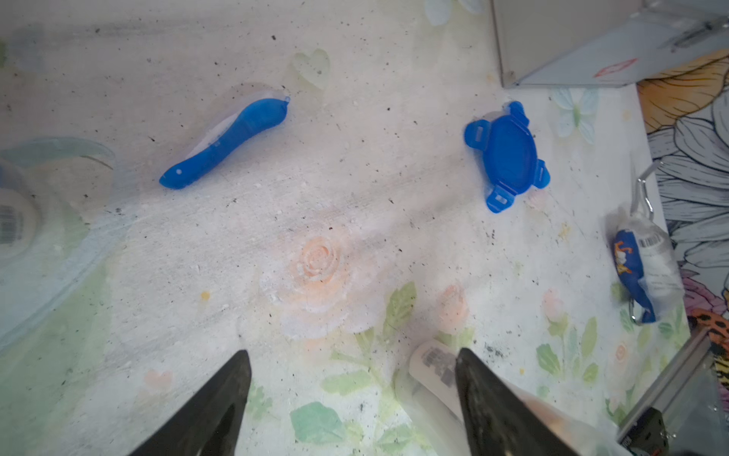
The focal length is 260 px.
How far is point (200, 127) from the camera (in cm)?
19.2
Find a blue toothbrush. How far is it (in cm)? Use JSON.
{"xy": [225, 142], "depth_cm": 18.6}
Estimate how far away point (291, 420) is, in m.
0.208
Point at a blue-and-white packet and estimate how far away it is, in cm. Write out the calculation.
Position in the image: (638, 271)
Edges: (634, 191), (657, 321)
Size in pixels = √((657 − 634)² + (321 − 191)²) = 132 px
Physical size ≈ 17.8 cm
Depth = focal length × physical size ÷ size in pixels = 260 × 17.8 ÷ 132 = 35.1 cm
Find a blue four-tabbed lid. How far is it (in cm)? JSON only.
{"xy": [506, 155], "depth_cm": 29.1}
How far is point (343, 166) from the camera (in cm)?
23.1
